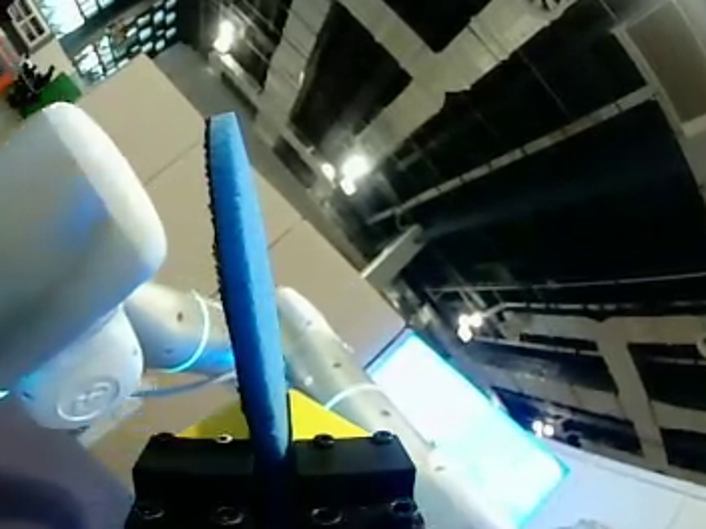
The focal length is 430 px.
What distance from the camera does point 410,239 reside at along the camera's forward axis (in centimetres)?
772.5

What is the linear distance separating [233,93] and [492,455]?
8581 mm

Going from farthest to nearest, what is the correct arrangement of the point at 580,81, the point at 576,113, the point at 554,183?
1. the point at 554,183
2. the point at 576,113
3. the point at 580,81

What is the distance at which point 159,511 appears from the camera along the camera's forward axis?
0.066 meters

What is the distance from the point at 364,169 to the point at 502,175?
281.9 cm

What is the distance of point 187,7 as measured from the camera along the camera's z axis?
23.886 ft

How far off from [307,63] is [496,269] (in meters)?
4.649

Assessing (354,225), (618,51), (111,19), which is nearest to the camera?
(618,51)

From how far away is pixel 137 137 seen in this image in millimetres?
2126

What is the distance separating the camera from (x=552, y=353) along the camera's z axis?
7.055 m

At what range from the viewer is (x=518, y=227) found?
5.933 metres

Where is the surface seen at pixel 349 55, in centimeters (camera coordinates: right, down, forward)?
(4.1, -304.9, 569.5)

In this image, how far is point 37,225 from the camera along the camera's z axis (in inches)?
4.75

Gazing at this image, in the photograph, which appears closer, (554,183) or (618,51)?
(618,51)

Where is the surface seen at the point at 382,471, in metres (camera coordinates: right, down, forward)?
(0.007, 0.040, 0.075)

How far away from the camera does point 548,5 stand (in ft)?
10.394

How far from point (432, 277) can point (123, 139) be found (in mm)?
7077

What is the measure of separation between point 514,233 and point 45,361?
647.5 centimetres

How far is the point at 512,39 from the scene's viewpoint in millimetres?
3745

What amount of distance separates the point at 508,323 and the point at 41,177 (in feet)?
26.550

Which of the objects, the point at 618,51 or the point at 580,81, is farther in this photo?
the point at 580,81

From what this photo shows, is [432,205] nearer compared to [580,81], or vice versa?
[580,81]

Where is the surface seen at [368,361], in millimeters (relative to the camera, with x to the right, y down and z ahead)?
(84, 490, 2111)
